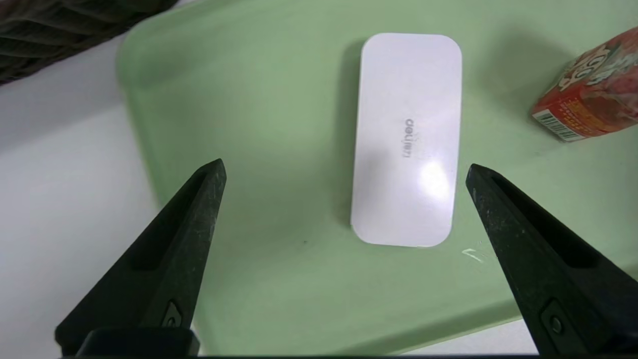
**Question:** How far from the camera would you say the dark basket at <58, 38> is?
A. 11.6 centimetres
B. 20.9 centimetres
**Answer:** B

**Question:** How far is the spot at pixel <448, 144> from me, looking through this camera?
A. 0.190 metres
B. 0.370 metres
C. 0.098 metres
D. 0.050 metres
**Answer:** A

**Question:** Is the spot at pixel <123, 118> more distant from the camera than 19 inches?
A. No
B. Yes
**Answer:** A

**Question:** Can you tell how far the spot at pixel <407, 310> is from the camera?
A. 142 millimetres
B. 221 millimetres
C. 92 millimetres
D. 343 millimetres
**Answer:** B

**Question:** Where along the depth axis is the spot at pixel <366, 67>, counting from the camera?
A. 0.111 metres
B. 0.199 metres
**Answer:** B

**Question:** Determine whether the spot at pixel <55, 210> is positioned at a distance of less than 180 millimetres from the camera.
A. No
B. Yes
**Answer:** A

